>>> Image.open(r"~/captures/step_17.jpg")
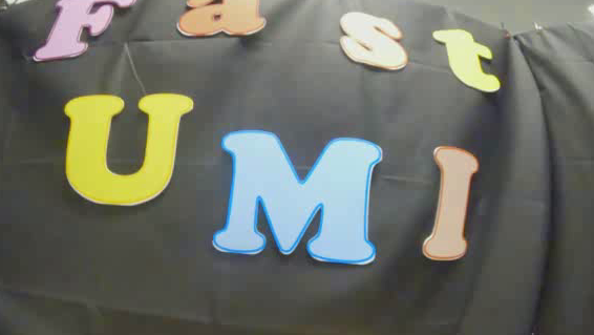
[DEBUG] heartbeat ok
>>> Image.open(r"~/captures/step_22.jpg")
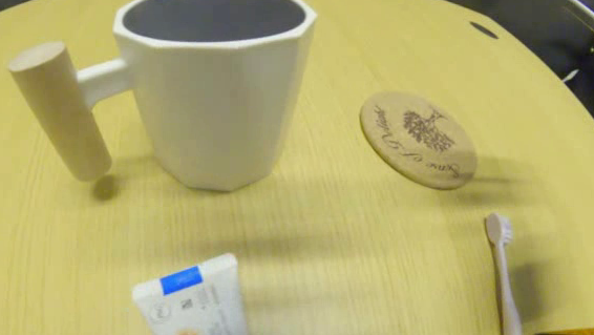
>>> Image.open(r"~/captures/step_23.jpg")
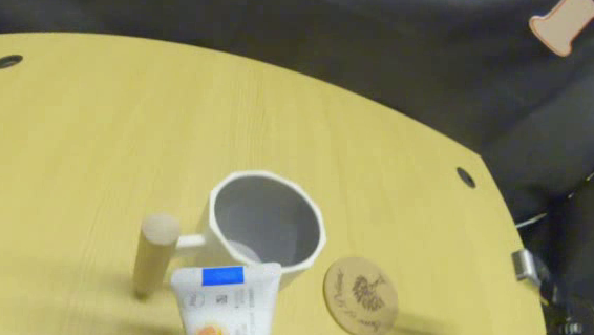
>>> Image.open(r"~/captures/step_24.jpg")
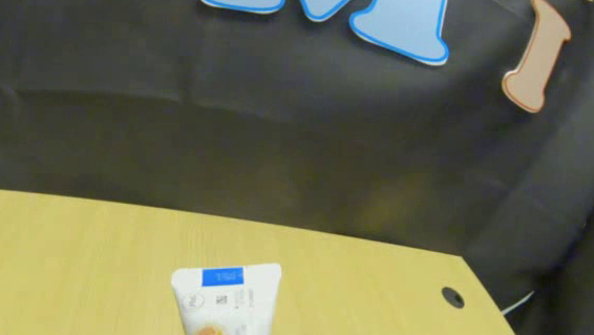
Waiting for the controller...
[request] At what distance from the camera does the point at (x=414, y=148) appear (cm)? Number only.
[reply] 57.7
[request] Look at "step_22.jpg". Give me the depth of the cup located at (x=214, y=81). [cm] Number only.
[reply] 10.9
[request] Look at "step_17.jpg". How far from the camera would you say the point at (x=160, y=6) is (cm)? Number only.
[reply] 86.6
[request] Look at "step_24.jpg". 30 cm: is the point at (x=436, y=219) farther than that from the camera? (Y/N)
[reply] Y
